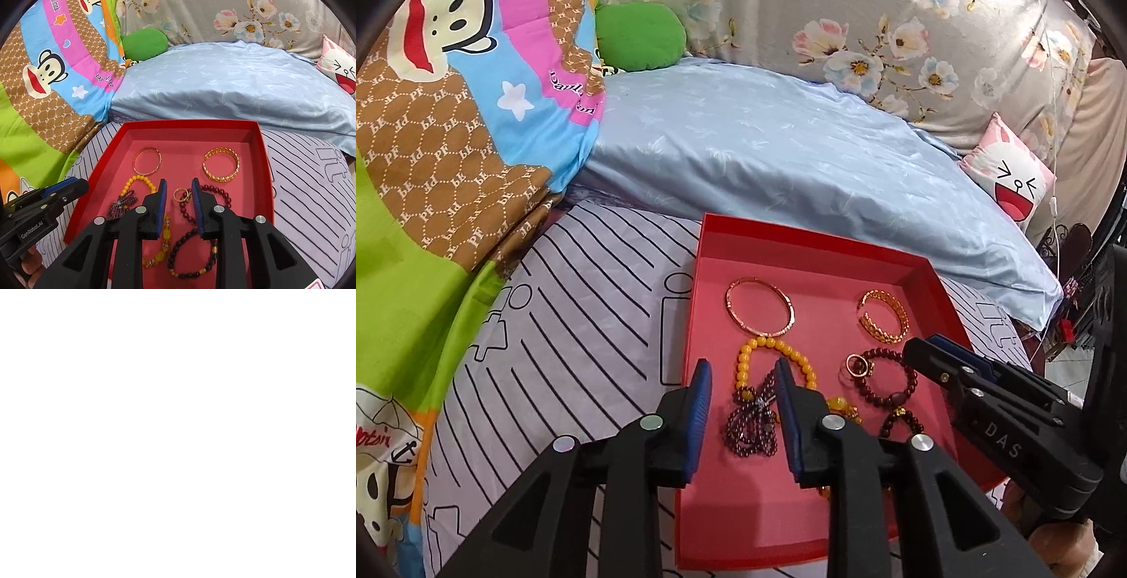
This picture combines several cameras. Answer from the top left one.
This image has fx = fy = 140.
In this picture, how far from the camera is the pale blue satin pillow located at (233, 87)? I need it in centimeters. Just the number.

29.4

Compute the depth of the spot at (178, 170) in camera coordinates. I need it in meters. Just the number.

0.212

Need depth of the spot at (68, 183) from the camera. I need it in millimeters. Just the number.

108

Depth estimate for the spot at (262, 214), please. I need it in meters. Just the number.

0.122

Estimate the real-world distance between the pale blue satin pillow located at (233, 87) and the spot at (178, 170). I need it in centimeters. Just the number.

24.3

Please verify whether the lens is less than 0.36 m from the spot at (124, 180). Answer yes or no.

yes

